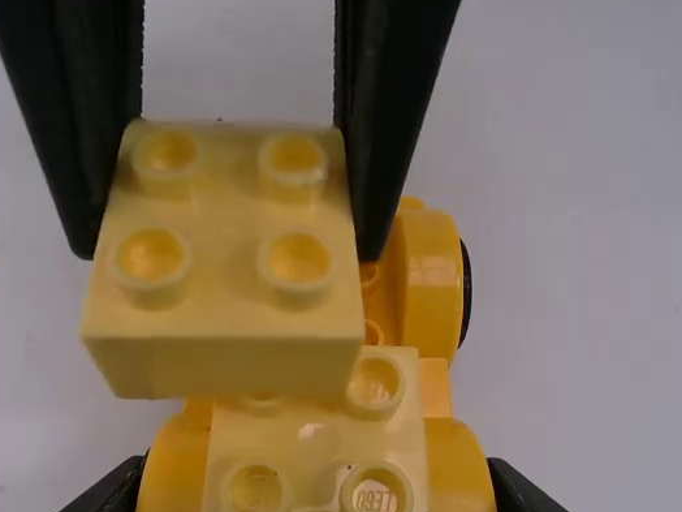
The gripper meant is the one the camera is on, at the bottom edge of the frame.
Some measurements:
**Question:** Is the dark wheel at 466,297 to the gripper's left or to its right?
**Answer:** From what I can see, right.

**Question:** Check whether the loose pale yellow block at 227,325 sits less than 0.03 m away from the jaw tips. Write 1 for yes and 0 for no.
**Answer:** 0

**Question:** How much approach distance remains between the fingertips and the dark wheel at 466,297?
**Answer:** 0.023 m in the pointing direction.

